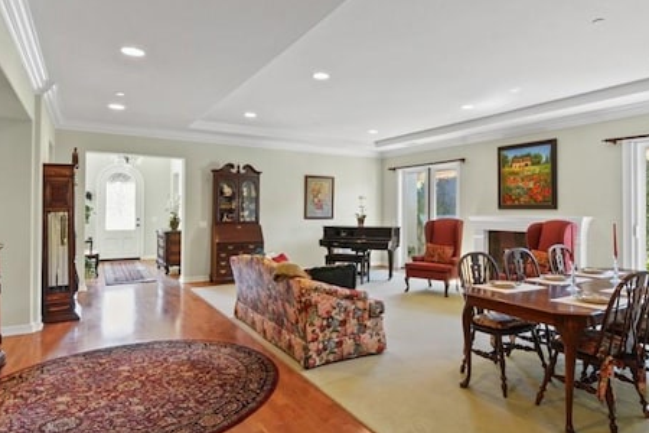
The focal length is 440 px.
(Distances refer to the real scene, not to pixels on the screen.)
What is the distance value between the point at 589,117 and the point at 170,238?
301 inches

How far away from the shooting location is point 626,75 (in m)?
4.35

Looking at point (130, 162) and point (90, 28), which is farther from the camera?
point (130, 162)

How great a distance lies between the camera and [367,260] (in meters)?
8.03

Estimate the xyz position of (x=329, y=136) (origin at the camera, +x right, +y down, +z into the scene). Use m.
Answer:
(0.11, -1.57, 8.46)

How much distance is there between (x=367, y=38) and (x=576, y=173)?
4069 mm

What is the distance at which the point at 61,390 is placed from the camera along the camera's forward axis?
3313mm

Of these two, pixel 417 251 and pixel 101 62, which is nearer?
pixel 101 62

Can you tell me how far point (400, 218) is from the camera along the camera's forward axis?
9.58m

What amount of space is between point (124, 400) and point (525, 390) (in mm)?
2822

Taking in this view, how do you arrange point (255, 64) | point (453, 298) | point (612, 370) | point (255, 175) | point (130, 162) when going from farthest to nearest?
point (130, 162) > point (255, 175) > point (453, 298) > point (255, 64) > point (612, 370)

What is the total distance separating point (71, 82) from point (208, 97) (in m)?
1.41

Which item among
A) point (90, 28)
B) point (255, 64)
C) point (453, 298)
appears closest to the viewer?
point (90, 28)

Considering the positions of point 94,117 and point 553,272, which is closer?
point 553,272

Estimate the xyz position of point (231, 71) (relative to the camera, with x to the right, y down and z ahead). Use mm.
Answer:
(-901, -1421, 4281)

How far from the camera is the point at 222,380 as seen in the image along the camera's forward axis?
342 cm

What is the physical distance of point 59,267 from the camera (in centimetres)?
536

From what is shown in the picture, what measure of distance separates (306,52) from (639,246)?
4.73 meters

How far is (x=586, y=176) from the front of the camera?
19.0 feet

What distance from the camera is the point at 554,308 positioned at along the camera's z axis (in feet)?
8.70

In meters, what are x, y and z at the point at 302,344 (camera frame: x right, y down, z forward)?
(-0.18, 1.07, 3.73)

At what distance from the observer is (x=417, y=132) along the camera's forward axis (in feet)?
26.2

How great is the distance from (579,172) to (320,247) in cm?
511
